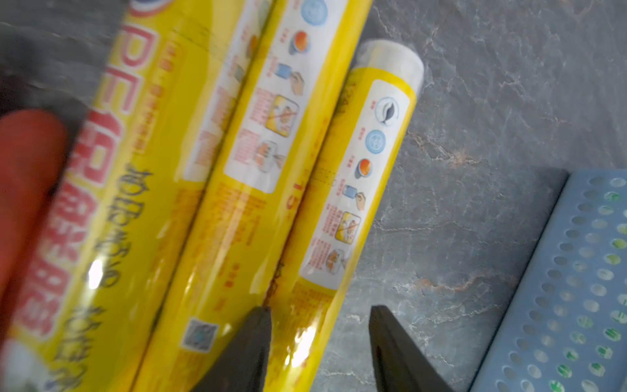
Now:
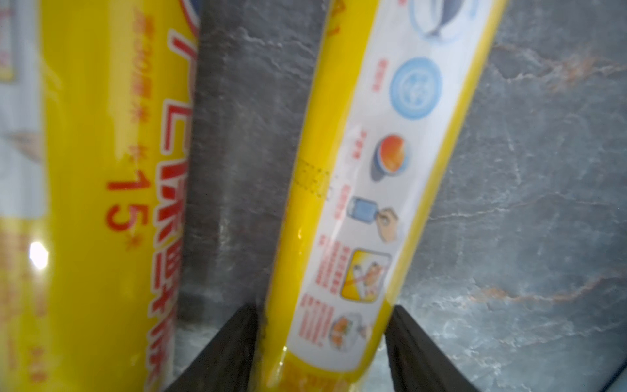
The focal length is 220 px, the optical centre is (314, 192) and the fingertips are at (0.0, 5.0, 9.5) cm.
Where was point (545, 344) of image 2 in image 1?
[451, 322]
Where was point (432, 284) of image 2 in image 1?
[393, 273]
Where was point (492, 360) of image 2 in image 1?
[424, 333]
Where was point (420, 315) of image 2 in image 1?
[386, 296]
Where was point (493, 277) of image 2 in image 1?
[425, 271]
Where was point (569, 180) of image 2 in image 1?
[459, 215]
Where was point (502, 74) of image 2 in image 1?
[430, 156]
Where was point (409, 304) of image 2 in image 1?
[380, 287]
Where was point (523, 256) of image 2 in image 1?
[439, 259]
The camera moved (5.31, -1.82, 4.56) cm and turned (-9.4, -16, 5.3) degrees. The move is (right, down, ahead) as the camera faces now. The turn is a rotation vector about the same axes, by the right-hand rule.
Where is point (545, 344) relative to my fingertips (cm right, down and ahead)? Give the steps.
In image 1: (451, 322)
Lens distortion: small
With the camera's turn undone = (451, 322) rotated by (9.4, 16, -5.3) degrees = (552, 285)
Shift in y = 285 - 344 = -59 px
Pixels from centre = 285 - 192 = 93 px
Depth = (focal length · move down - pixels from centre · move ahead) / shift = (220 · (-1.82) - 93 · 4.56) / (-59) = (-400.4 - 424.08) / (-59) = -824.48 / (-59) = 14.0 cm
Right of the camera ≈ 14.7 cm
Down from the camera ≈ 9.1 cm
From the fingertips = (right, down, depth) - fingertips = (14.7, 9.1, 14.0) - (0.0, 5.0, 9.5) = (14.7, 4.1, 4.5) cm
Is that point where the fingertips would close? no
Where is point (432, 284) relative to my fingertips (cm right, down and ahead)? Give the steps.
In image 1: (393, 273)
Lens distortion: small
With the camera's turn undone = (393, 273) rotated by (9.4, 16, -5.3) degrees = (473, 232)
Shift in y = 232 - 284 = -52 px
Pixels from centre = 232 - 192 = 40 px
Depth = (focal length · move down - pixels from centre · move ahead) / shift = (220 · (-1.82) - 40 · 4.56) / (-52) = (-400.4 - 182.4) / (-52) = -582.8 / (-52) = 11.2 cm
Right of the camera ≈ 6.0 cm
Down from the camera ≈ 4.4 cm
From the fingertips = (right, down, depth) - fingertips = (6.0, 4.4, 11.2) - (0.0, 5.0, 9.5) = (6.0, -0.6, 1.7) cm
Is that point where the fingertips would close? no
